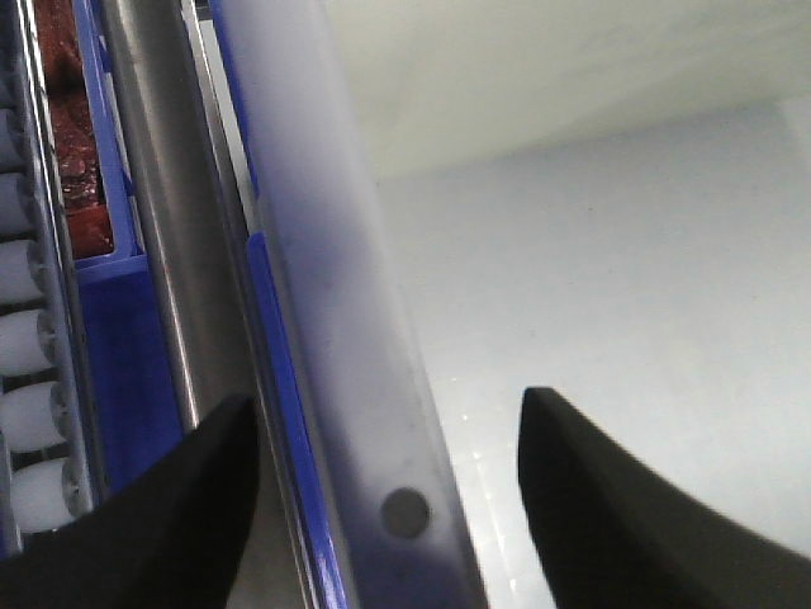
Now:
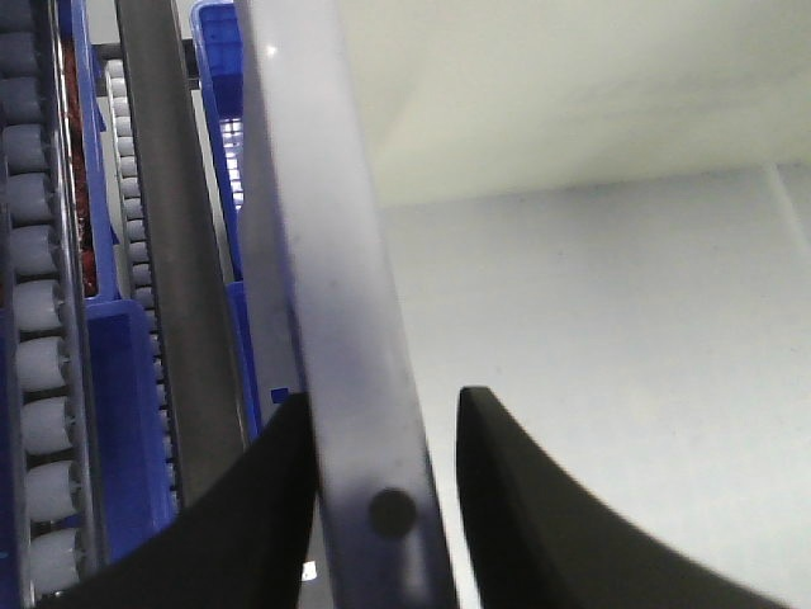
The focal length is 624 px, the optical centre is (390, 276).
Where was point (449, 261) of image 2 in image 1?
[492, 243]
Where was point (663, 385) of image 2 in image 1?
[736, 362]
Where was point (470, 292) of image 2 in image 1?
[517, 274]
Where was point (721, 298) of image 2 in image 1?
[799, 263]
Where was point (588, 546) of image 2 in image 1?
on the gripper
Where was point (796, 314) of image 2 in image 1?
out of view
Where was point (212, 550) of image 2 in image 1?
on the gripper
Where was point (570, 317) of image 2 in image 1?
[629, 295]
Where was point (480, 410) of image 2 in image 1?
on the gripper
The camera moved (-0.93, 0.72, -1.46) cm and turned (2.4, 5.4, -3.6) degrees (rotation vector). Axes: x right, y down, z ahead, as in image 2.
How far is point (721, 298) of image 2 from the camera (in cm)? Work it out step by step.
In image 1: (799, 263)
Lens distortion: small
Without the rotation = (799, 263) rotated by (-2.4, -5.4, 3.6) degrees = (719, 312)
Disparity in y = 312 − 298 = 14 px
Pixels from centre = 312 − 276 = 36 px
Depth = (focal length × move down − pixels from centre × move ahead) / disparity = (624 × 0.72 − 36 × (-1.46)) / 14 = (449.28 − (-52.56)) / 14 = 501.84 / 14 = 35.8 cm
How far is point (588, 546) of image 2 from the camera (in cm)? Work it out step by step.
In image 1: it moves with the camera, so can't triangulate
Estimated depth ≈ 7.0 cm
